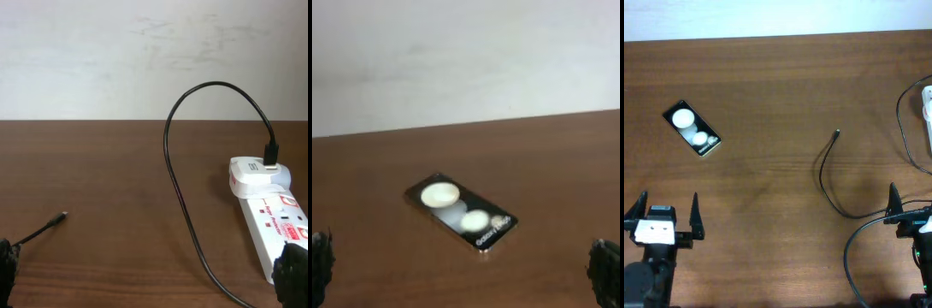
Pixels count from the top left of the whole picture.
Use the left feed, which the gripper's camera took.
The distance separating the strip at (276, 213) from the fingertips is 0.271 metres.
